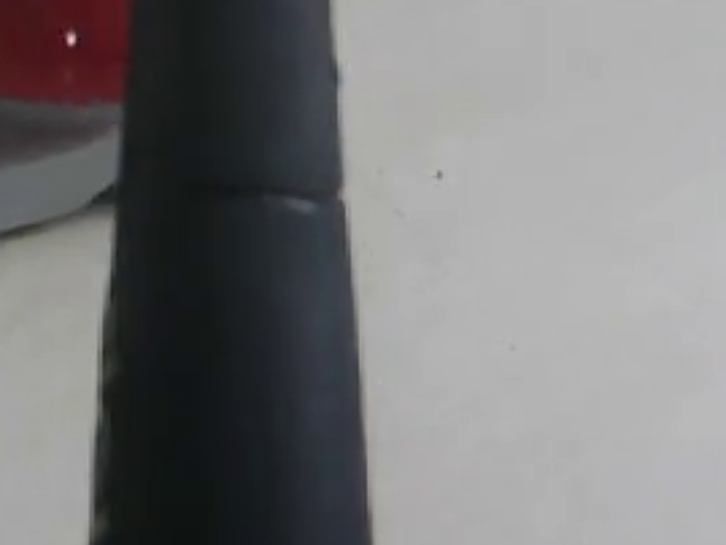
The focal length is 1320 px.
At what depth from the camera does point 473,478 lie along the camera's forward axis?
266mm

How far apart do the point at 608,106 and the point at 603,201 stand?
2.8cm

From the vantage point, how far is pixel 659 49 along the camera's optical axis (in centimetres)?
33.8

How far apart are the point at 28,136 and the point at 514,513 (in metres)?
0.120

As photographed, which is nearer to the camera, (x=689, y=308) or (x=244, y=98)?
(x=244, y=98)

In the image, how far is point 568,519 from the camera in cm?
26.6

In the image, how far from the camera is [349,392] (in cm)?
10.0

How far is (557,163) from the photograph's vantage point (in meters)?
0.313

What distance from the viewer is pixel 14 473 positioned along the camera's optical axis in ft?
0.805

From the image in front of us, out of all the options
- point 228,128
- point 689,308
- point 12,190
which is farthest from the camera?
point 689,308

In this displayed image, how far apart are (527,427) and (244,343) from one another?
186mm

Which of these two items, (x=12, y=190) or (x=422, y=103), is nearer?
(x=12, y=190)

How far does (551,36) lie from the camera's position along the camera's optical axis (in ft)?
1.094

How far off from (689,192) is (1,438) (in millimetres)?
166

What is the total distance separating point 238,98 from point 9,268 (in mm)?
174

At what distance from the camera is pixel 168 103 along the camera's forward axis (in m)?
0.107

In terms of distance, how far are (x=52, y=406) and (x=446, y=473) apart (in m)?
0.079

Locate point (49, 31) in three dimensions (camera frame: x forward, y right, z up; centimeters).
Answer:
(23.9, -5.7, 4.4)

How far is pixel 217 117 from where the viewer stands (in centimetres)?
10.5

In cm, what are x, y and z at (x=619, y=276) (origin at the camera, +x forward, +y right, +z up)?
(30.0, 5.6, -0.1)

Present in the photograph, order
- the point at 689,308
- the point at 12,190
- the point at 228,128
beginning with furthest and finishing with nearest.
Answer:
1. the point at 689,308
2. the point at 12,190
3. the point at 228,128

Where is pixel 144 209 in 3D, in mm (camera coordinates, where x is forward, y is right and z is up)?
(103, -17, 5)
